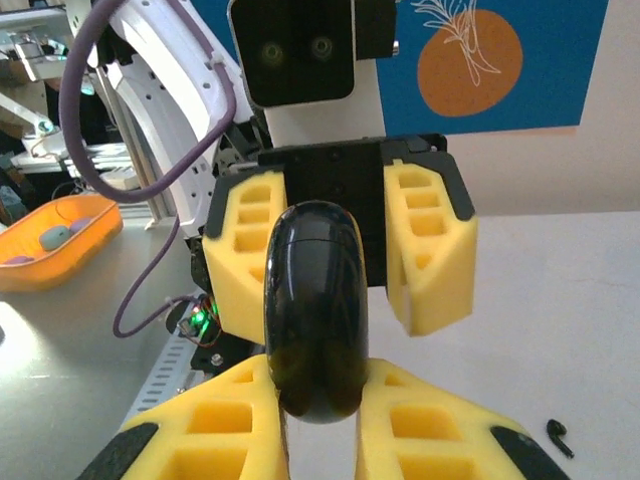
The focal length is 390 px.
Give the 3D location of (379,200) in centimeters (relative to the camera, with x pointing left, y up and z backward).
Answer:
(-2.5, 1.7, -16.9)

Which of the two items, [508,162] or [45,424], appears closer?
[45,424]

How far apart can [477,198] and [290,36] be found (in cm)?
69.1

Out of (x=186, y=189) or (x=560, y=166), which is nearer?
(x=186, y=189)

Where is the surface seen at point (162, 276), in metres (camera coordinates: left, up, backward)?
(0.257, -0.060, -0.637)

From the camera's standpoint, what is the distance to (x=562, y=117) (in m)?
0.659

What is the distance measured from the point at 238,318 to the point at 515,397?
384 mm

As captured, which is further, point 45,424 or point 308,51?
point 45,424

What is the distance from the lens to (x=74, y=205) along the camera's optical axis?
2.651ft

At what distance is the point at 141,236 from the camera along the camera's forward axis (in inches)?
29.83

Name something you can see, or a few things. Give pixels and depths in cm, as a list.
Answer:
- orange tray [93, 222]: 69.0 cm

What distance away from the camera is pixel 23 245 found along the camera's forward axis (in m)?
0.730

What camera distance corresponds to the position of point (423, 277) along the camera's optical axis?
10.3 cm

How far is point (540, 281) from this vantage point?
0.533m

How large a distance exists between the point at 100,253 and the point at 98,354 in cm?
27.4

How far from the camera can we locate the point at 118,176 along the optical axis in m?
0.989

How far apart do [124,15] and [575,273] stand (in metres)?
0.605

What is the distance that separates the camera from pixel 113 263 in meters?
0.688
